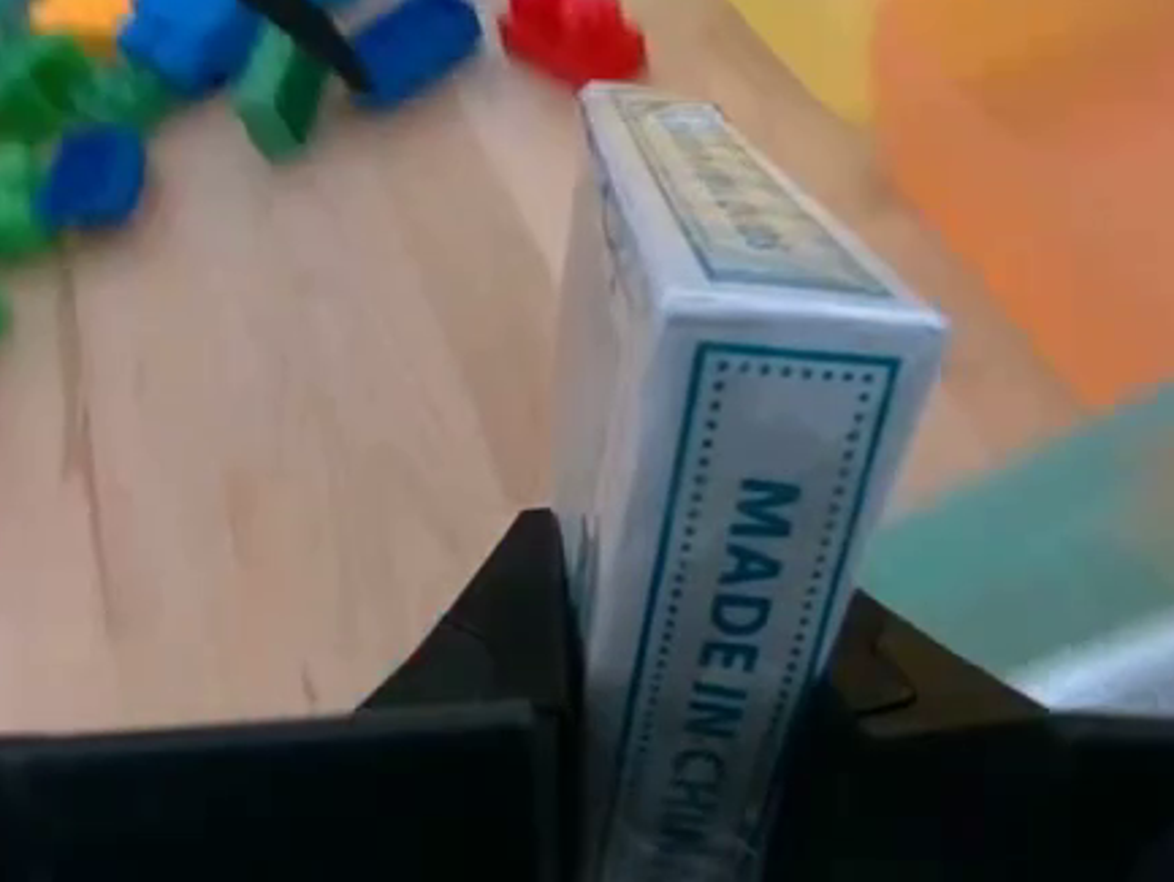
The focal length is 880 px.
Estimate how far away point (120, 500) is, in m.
0.319
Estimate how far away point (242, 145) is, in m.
0.399
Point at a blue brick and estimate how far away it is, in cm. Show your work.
Position in the image: (416, 42)
Endpoints: (387, 14), (434, 80)
Size in the image = √((434 − 387)² + (80 − 14)²) = 81 px
Actual size ≈ 3.5 cm
Depth = focal length × actual size / size in the image = 880 × 3.5 / 81 = 38.0 cm
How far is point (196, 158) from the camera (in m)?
0.399
